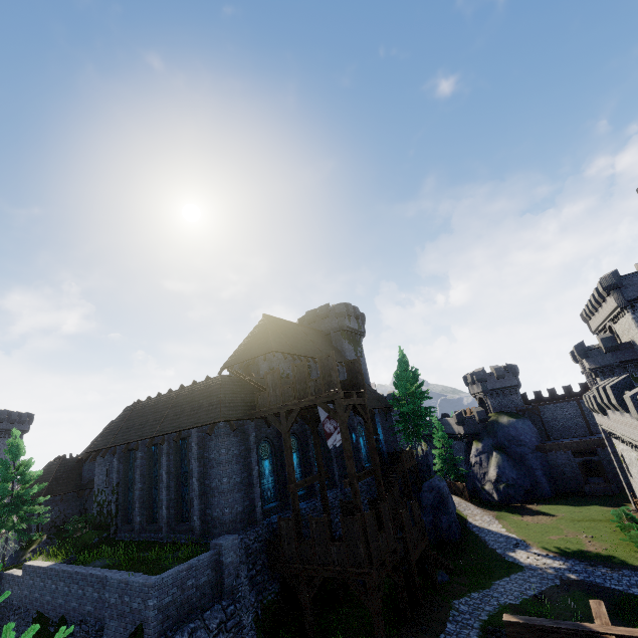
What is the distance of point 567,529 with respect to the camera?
30.4 meters

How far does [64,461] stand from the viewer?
3227cm

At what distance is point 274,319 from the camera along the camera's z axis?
36301 mm

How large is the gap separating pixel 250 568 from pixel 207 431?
23.6 feet

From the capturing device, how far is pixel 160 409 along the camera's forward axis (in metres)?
23.5

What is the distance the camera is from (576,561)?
24696mm

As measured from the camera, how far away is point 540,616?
17.6 m

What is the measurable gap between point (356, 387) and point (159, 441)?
44.2 feet

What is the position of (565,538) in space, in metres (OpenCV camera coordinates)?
(22.10, 19.83, 28.87)

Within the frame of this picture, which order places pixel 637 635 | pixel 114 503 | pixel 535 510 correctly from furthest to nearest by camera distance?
pixel 535 510 > pixel 114 503 > pixel 637 635

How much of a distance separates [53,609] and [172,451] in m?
8.66

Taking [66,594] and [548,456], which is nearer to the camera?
[66,594]

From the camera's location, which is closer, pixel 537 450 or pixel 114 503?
pixel 114 503

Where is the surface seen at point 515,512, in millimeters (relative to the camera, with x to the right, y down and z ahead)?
(22792, 22657, 37220)

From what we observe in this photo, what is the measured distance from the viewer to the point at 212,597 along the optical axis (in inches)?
569

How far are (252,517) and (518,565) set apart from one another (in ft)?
73.7

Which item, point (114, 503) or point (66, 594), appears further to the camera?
point (114, 503)

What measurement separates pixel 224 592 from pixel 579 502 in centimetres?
4103

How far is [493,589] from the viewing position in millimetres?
21181

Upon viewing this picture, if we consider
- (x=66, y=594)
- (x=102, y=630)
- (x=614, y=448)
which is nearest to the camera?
(x=102, y=630)

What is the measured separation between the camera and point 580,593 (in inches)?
803

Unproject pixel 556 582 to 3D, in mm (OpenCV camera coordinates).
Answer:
(16372, 18305, 22190)

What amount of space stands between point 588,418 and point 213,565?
54.1 metres
